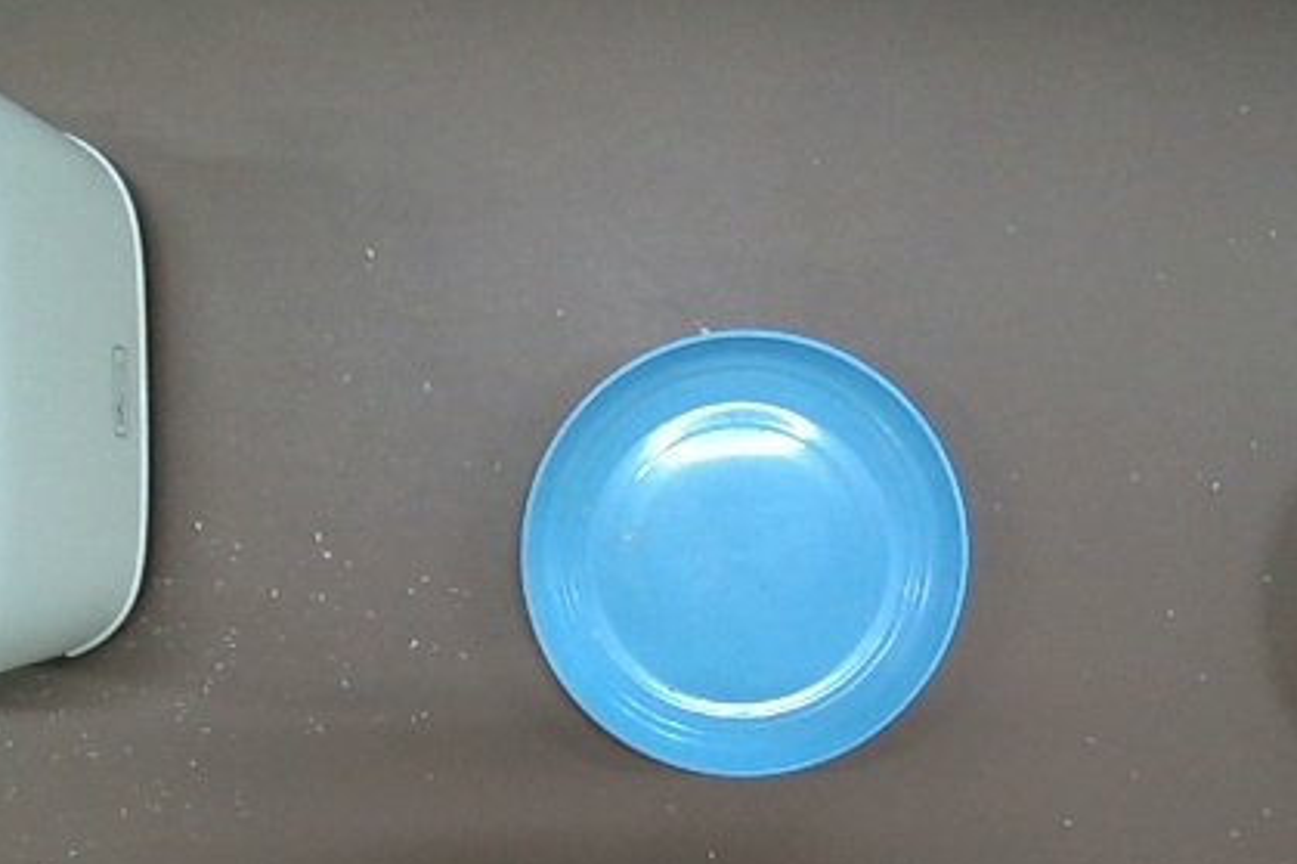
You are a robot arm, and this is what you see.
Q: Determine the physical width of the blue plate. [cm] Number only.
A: 19.8
